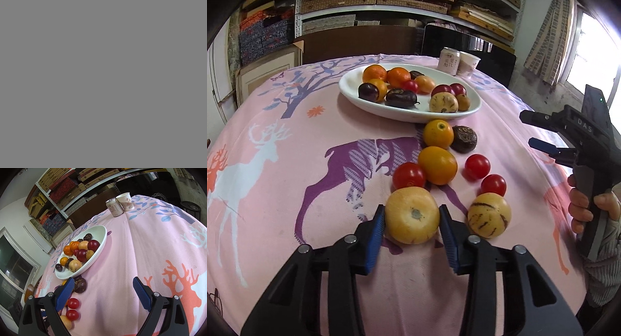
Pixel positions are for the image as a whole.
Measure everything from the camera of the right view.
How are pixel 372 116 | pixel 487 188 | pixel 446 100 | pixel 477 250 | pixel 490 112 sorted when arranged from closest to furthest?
pixel 477 250 < pixel 487 188 < pixel 446 100 < pixel 372 116 < pixel 490 112

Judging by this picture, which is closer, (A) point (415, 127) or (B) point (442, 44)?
(A) point (415, 127)

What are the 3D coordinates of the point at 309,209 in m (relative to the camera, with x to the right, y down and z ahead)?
(-0.092, 0.035, 0.119)

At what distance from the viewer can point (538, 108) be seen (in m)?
1.062

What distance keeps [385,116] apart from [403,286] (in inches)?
7.11

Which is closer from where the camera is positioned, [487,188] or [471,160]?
[487,188]

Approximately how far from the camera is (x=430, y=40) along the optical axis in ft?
7.030

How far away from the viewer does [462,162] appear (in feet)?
0.603

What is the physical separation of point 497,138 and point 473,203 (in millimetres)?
159

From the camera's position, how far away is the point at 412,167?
134 millimetres

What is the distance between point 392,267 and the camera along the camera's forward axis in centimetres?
10.2

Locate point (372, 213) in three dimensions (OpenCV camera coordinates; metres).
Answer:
(-0.033, 0.037, 0.129)

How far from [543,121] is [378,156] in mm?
194

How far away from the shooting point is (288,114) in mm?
200

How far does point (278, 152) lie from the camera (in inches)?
5.87

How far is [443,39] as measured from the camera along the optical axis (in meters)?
2.008
